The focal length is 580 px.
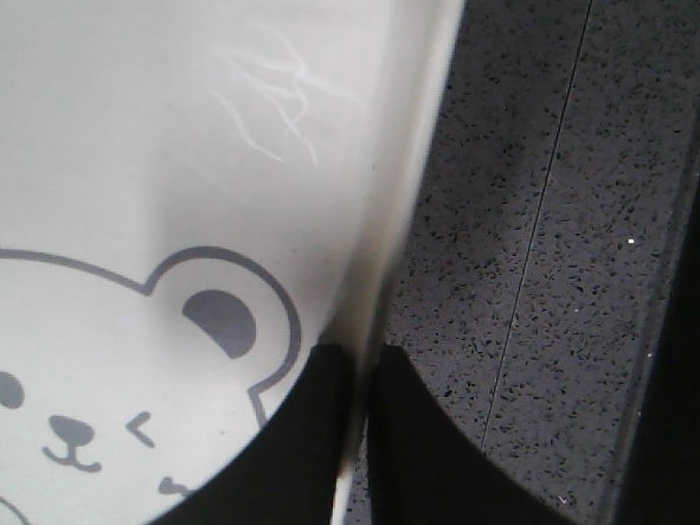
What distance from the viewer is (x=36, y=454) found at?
158 millimetres

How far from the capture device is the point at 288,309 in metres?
0.130

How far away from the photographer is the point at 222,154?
4.57 inches

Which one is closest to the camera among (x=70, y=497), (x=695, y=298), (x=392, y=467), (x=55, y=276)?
(x=392, y=467)

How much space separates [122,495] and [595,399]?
0.183m

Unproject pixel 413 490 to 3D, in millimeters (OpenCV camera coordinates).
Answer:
(8, 27, 70)

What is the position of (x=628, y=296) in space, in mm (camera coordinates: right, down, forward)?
(114, 14, 243)

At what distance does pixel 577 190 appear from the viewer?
24.4 centimetres

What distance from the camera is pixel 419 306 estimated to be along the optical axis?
25.6 centimetres

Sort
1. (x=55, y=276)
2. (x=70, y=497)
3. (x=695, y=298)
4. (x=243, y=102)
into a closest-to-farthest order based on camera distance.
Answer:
(x=243, y=102), (x=55, y=276), (x=70, y=497), (x=695, y=298)

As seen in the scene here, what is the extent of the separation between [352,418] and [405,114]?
5.9cm

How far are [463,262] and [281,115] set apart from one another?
6.15 inches

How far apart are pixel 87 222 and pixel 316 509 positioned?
91 millimetres

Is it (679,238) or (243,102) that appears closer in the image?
(243,102)

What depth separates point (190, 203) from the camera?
12.3 cm

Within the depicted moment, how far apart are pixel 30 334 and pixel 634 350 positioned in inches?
8.56

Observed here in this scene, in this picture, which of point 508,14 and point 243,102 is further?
point 508,14

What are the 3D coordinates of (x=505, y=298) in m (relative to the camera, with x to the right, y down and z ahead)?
(0.066, 0.015, 0.250)

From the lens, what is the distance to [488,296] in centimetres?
25.1

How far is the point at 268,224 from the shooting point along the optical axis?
4.84 inches

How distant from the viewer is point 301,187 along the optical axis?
117 millimetres

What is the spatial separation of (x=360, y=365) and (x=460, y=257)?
0.149 metres

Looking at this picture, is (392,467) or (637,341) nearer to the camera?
(392,467)
